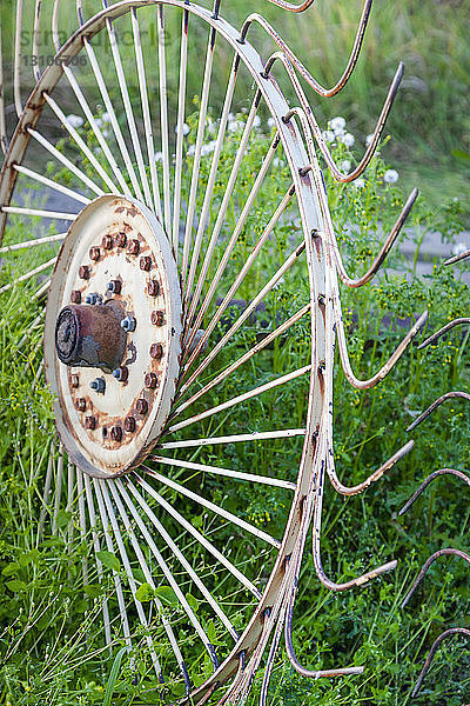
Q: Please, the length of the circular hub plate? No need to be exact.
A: about 0.4 meters
